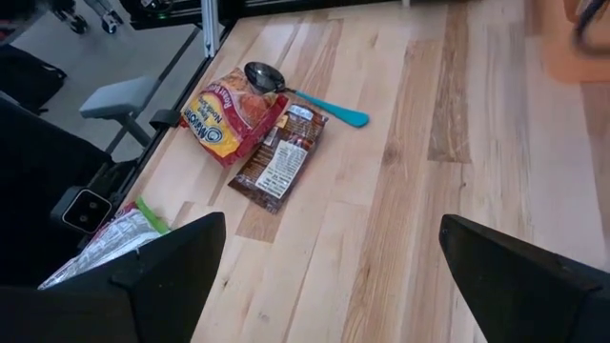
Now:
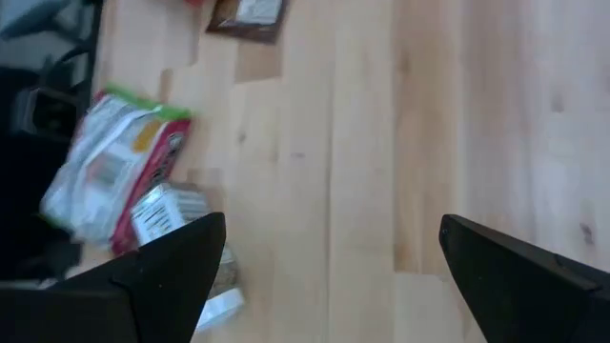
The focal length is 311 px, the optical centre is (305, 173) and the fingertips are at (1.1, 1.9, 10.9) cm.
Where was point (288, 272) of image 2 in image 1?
out of view
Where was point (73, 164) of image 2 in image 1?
[81, 262]
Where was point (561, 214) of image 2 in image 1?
out of view
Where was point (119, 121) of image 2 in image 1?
[134, 238]
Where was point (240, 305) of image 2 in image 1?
out of view
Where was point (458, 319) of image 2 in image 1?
out of view
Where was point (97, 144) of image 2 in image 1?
[108, 253]
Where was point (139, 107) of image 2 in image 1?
[154, 228]
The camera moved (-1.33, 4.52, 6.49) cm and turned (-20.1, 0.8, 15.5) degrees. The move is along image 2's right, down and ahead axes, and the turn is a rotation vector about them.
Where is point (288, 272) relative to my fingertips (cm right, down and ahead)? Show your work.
Same point in image 1: out of view, so can't triangulate
Depth by eye ≈ 22.6 cm
Right of the camera = (x - centre x) · depth / focal length = (288 - 305) · 22.6 / 311 = -1.2 cm
Down from the camera = (y - centre y) · depth / focal length = (272 - 173) · 22.6 / 311 = 7.2 cm
Offset = (right, down, depth) - fingertips = (-1.2, 7.2, 22.6) - (1.1, 1.9, 10.9) = (-2.3, 5.3, 11.7) cm
Would the fingertips close on that exact spot? no
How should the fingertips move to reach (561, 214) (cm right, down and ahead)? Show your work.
Same point in image 1: out of view, so can't triangulate
Depth by eye ≈ 17.2 cm
Right of the camera ≈ 14.4 cm
Down from the camera ≈ 2.3 cm
Offset = (right, down, depth) - fingertips = (14.4, 2.3, 17.2) - (1.1, 1.9, 10.9) = (13.3, 0.4, 6.3) cm
Would the fingertips close on that exact spot? no
